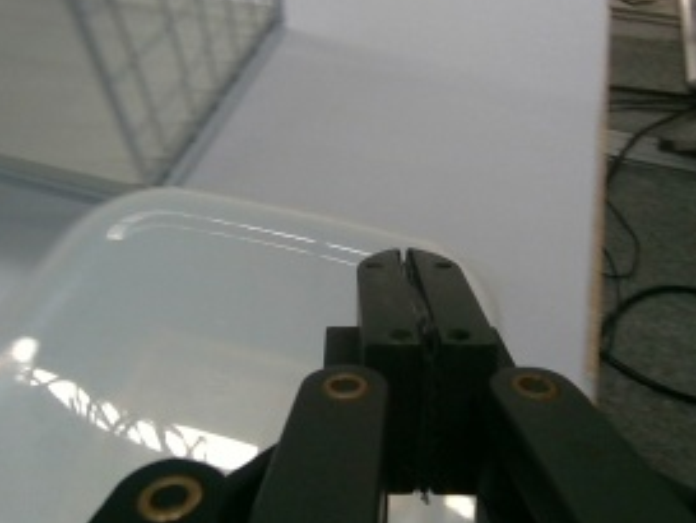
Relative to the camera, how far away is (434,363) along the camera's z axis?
8.0cm

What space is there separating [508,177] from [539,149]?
27 millimetres

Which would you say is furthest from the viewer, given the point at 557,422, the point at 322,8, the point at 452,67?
the point at 322,8

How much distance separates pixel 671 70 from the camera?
4.592 ft

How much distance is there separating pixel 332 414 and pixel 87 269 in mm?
197

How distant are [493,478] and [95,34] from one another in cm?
32.3

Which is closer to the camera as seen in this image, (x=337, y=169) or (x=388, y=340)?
(x=388, y=340)

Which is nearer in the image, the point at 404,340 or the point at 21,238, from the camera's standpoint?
the point at 404,340

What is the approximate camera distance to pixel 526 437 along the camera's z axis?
62mm

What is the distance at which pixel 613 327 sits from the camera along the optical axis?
100.7 cm

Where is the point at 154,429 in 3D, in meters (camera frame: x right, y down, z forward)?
(-0.066, 0.058, 0.190)

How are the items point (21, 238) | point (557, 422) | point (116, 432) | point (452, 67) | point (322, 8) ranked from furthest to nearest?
point (322, 8), point (452, 67), point (21, 238), point (116, 432), point (557, 422)

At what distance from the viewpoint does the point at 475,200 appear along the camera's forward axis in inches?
9.84

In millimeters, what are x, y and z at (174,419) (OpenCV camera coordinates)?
(-60, 55, 192)

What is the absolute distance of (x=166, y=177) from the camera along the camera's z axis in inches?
9.94

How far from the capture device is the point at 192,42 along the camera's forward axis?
0.996 feet

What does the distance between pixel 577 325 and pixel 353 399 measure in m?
0.17

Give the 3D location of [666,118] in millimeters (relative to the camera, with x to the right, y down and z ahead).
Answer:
(761, -341, 1307)

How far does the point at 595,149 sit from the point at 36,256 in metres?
0.26

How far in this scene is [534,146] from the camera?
0.891 ft

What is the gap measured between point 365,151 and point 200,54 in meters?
0.11

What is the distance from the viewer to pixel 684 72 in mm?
1394

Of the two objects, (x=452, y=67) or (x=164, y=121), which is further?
(x=452, y=67)
